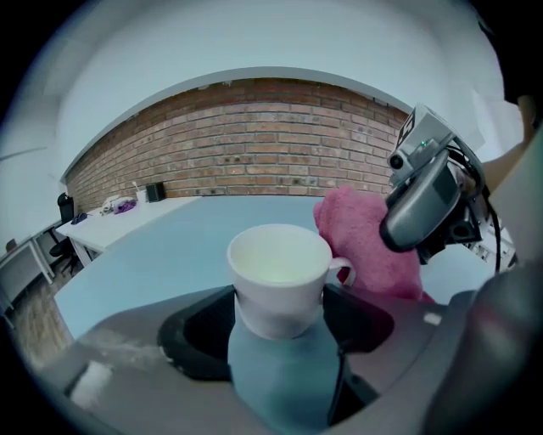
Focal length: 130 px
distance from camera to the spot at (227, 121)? 567 mm
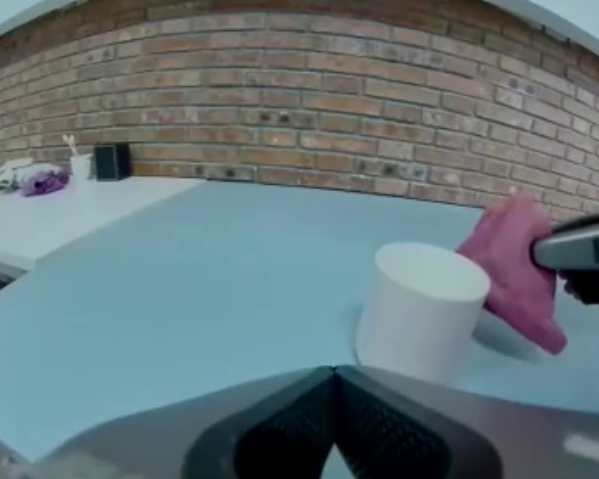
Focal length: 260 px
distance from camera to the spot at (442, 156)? 713 mm
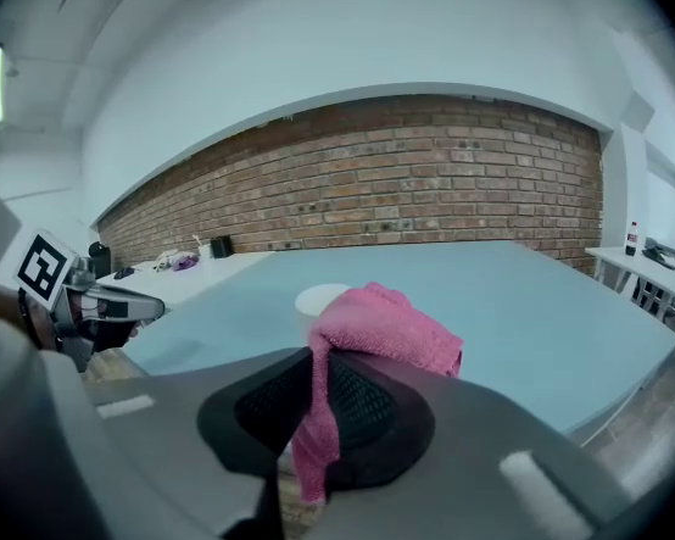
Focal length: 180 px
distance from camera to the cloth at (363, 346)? 94 mm
